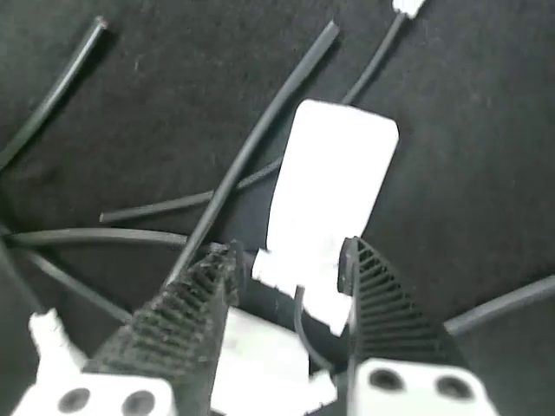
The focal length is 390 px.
| the surface at (478, 293) observed depth | 152 mm. |
| camera range to the surface at (125, 278) | 154 mm. |
| straight-line distance the surface at (100, 85) to the white outlet block near (329, 182) | 85 mm. |
